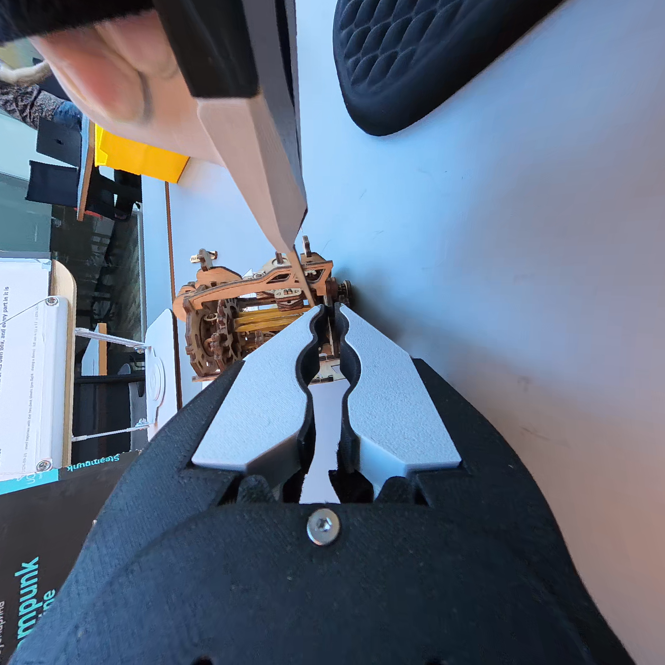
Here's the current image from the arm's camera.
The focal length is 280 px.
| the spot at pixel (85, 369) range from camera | 162.2 cm |
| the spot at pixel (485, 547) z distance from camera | 4.7 cm |
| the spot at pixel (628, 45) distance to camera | 10.3 cm |
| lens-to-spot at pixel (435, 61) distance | 13.7 cm |
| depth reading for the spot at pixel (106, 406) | 114.6 cm |
